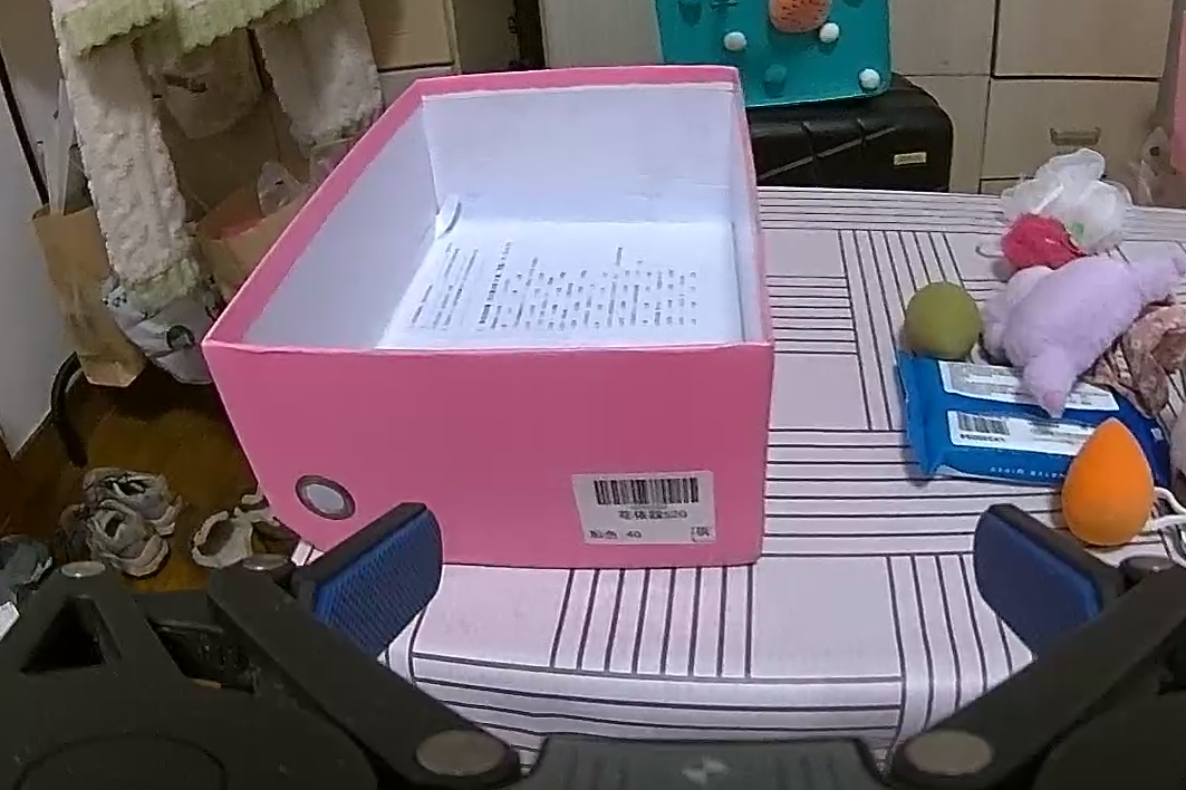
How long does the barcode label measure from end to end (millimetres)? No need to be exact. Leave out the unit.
50

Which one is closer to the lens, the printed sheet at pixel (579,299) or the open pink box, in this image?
open pink box

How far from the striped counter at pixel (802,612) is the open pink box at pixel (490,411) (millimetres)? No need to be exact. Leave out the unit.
138

